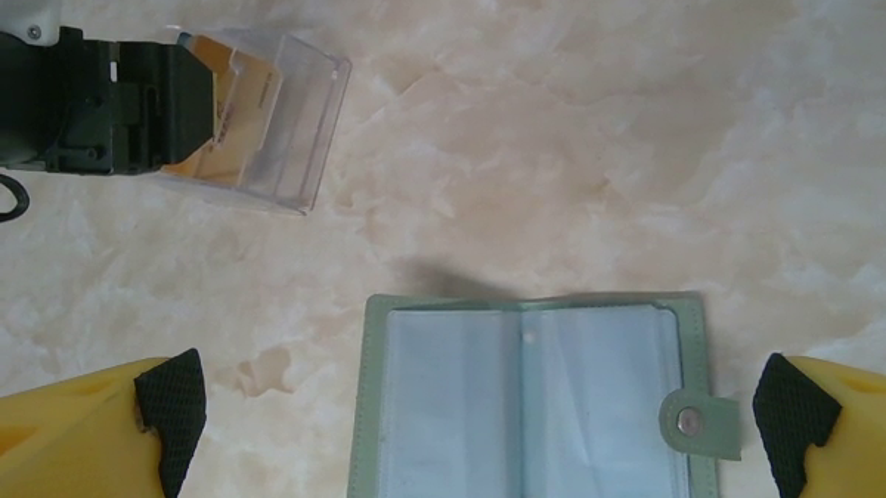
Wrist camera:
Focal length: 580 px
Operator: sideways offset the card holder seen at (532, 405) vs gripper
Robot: 27 millimetres to the right.
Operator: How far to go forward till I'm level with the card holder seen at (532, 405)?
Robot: 120 millimetres from the fingertips.
